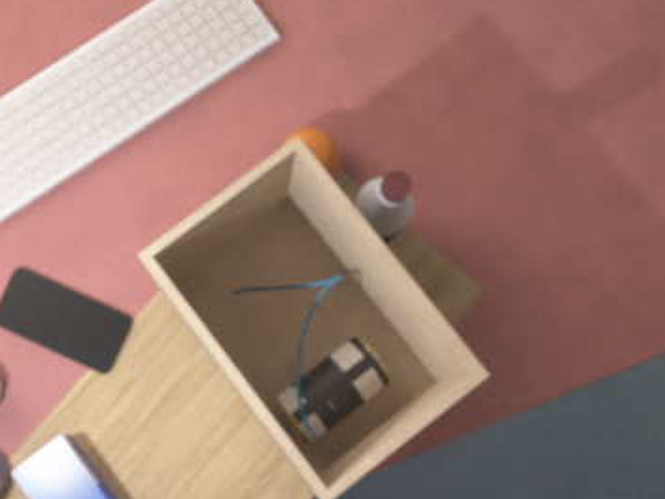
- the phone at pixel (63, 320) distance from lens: 4.0 feet
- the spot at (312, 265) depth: 4.1 feet
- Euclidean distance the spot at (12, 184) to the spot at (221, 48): 1.0 feet
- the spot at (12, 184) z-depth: 4.0 feet
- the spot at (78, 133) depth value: 4.1 feet
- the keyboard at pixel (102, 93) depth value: 4.1 feet
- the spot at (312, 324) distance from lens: 4.1 feet
